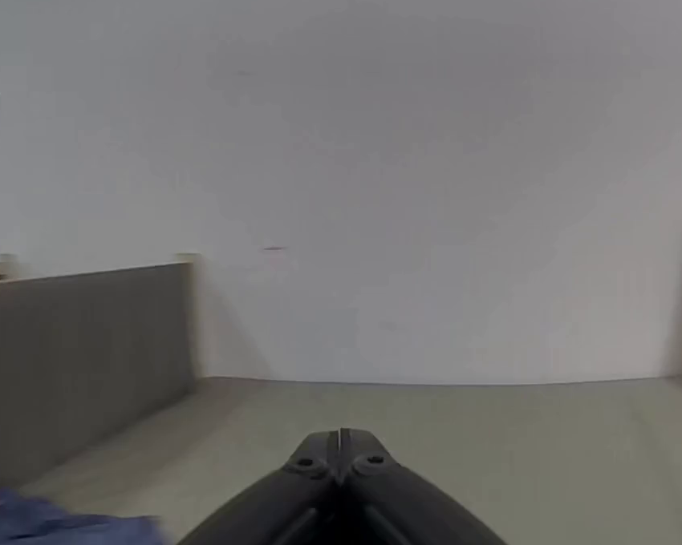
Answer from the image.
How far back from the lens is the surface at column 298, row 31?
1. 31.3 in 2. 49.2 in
2. 49.2 in
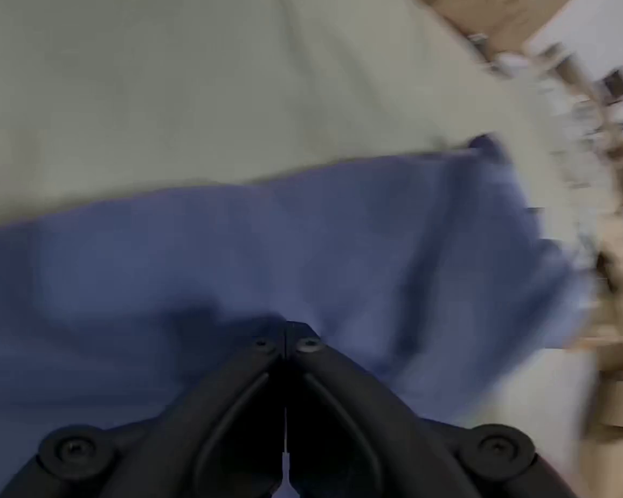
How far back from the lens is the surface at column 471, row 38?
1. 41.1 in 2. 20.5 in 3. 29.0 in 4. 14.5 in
2. 20.5 in
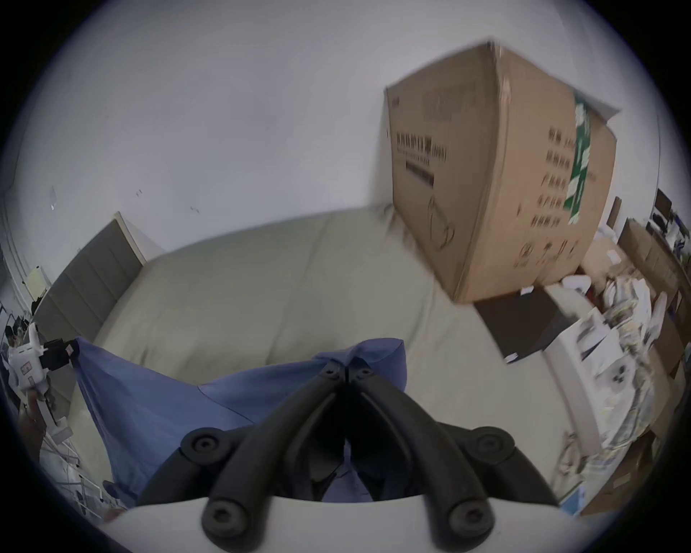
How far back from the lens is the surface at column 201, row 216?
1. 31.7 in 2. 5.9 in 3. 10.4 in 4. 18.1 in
1. 31.7 in
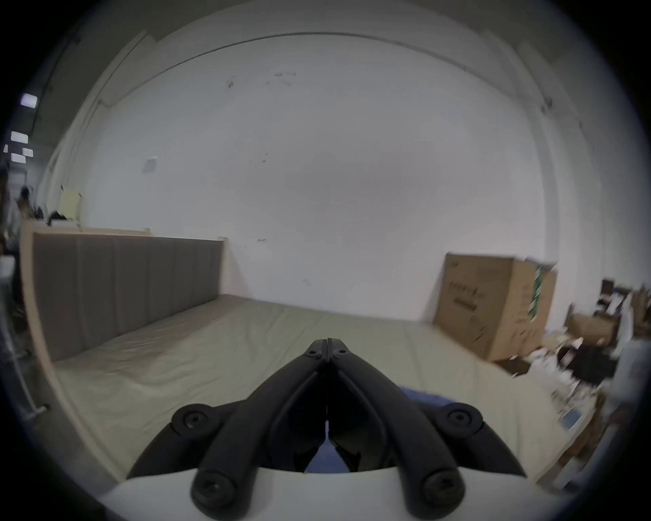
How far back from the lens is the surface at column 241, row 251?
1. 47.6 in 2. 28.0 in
1. 47.6 in
